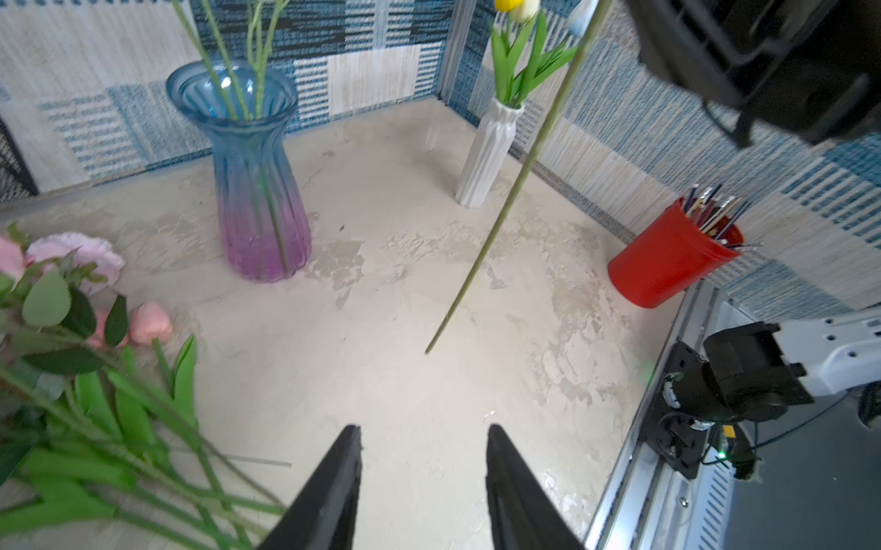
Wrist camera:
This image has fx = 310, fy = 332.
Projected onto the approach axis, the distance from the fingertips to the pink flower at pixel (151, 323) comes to 0.201 metres.
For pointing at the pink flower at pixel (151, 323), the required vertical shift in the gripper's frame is down.
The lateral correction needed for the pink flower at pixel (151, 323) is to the left.
